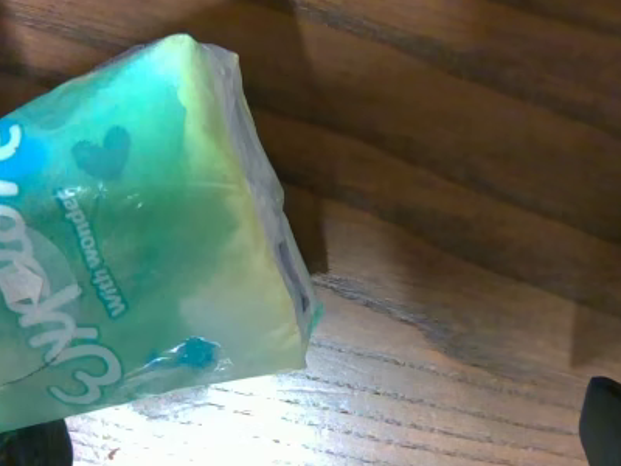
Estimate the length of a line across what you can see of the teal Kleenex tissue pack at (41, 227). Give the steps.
True span ≈ 4.3 cm
Edge pixels: (6, 116), (99, 409)
Apparent span = √((99 − 6)² + (409 − 116)²) = 307 px
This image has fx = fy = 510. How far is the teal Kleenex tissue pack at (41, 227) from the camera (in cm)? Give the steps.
Distance from the camera = focal length × true span / apparent span = 510 × 4.3 / 307 = 7.1 cm
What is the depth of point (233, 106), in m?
0.075
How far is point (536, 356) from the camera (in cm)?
10.4
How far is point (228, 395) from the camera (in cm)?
10.9
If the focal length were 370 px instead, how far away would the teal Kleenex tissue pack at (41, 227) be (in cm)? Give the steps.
Distance from the camera = focal length × true span / apparent span = 370 × 4.3 / 307 = 5.2 cm
